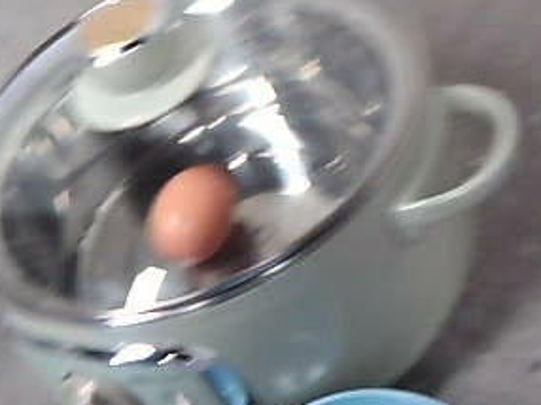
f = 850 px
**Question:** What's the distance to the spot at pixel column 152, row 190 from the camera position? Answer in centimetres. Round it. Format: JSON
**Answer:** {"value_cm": 51}

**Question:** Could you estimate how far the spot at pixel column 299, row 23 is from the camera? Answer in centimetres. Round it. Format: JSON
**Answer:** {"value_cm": 45}

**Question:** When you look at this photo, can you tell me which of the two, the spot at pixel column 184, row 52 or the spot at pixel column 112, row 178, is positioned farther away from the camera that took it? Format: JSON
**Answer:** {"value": "spot at pixel column 112, row 178"}

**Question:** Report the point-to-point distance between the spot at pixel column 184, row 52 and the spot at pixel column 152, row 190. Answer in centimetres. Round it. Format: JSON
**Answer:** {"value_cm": 15}

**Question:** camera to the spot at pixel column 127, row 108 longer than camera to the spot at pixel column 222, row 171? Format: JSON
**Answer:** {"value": false}

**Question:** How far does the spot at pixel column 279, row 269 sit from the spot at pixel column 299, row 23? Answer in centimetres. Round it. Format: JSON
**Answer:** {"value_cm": 17}

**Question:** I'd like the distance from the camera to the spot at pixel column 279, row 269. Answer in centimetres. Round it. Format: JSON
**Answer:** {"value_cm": 33}

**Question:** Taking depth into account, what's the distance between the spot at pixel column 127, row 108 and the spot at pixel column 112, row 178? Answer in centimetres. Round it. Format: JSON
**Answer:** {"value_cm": 13}

